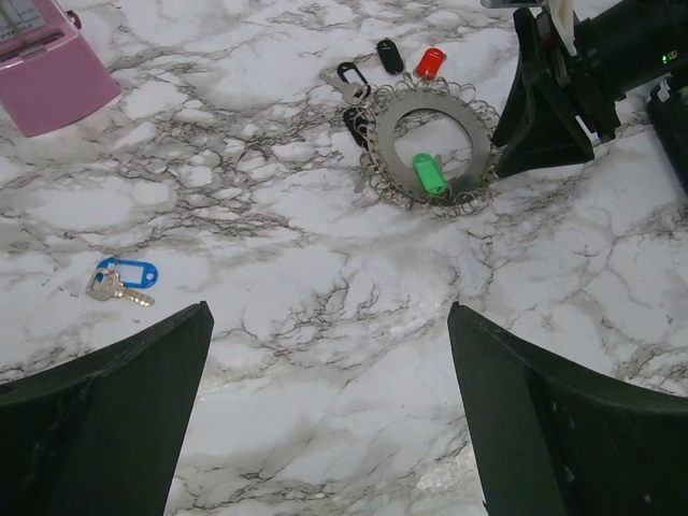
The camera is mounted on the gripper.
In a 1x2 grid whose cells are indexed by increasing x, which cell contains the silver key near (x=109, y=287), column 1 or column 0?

Column 0

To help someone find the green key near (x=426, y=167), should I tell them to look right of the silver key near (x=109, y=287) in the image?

Yes

